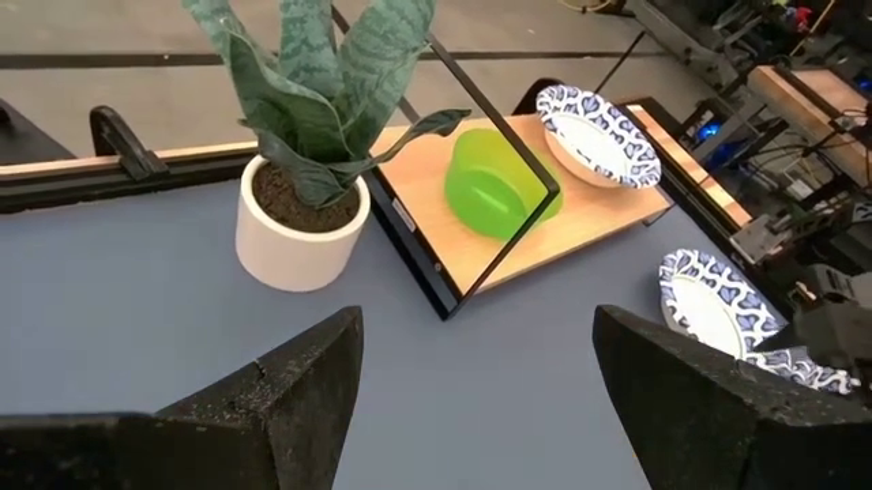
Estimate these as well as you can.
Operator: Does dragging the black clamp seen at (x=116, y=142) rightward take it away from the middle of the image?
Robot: No.
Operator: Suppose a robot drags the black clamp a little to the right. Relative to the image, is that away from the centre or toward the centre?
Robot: Toward the centre.
